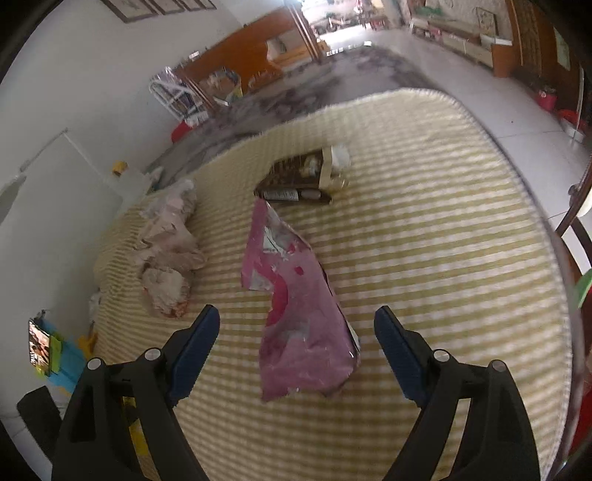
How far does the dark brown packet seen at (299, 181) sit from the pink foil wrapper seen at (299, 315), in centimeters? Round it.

It's about 12 cm.

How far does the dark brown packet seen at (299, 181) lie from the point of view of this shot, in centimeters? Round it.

20 cm from the camera.

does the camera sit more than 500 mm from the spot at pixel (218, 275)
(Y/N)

N.

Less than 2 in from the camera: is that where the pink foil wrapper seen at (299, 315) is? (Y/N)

N.

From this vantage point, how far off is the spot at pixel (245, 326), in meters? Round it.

I'd say 0.18 m.

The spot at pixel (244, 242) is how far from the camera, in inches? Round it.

That's 9 in.

